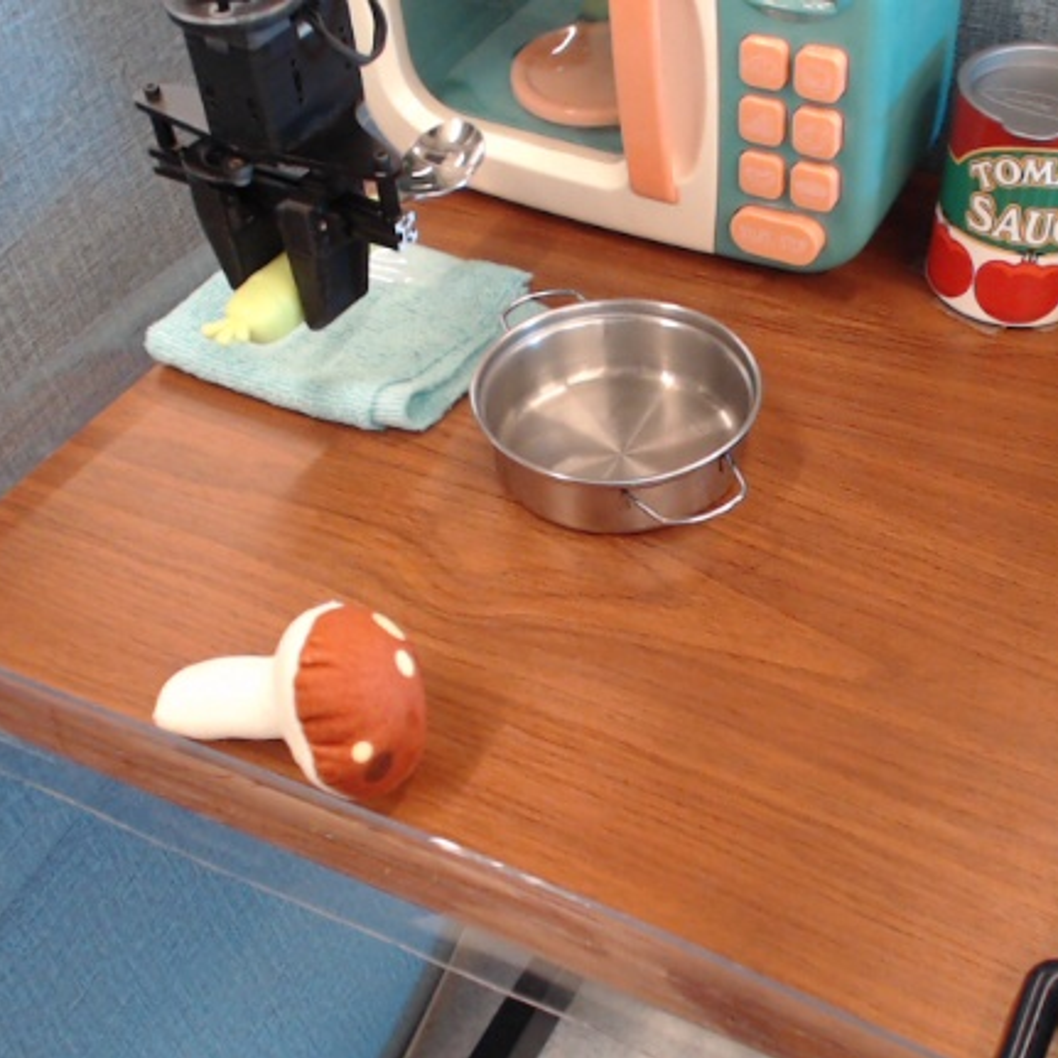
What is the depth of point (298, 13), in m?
0.461
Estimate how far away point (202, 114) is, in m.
0.491
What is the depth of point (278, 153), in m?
0.474
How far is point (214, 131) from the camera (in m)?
0.480
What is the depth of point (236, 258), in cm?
51.4
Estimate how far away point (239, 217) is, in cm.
50.8
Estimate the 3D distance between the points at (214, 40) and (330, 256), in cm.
7.3
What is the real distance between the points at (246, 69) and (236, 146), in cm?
2.9
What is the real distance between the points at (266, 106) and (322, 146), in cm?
2.1
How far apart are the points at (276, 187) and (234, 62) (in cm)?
4.7
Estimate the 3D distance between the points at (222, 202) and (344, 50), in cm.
6.5
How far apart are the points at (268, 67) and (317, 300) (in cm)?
8.0
